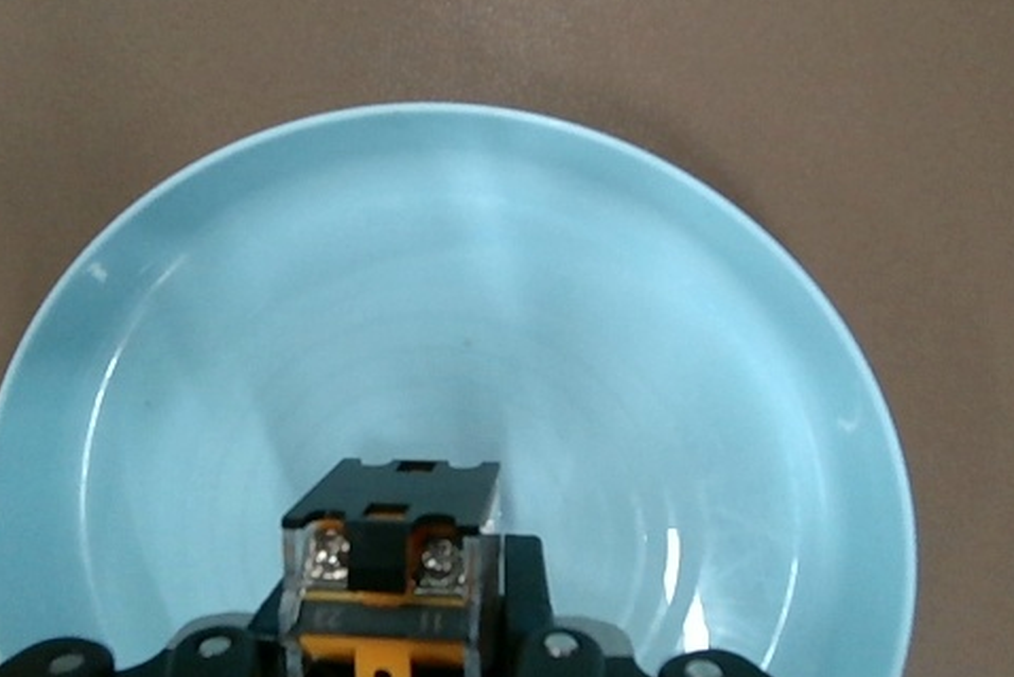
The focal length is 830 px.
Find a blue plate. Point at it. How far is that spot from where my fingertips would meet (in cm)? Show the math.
Where the fingertips would meet: at (419, 610), depth ≈ 16.4 cm
Blue plate: at (467, 285), depth ≈ 17.0 cm
Forward = object depth - fingertip depth = 17.0 - 16.4 = 0.6 cm
Right of the fingertips ≈ 1.0 cm
Down from the fingertips ≈ -6.5 cm
Total distance = √(forward² + right² + down²) = √(0.6² + 1.0² + (-6.5)²) = 6.6 cm
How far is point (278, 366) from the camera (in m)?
0.173
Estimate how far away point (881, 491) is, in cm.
15.8
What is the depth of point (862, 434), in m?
0.158
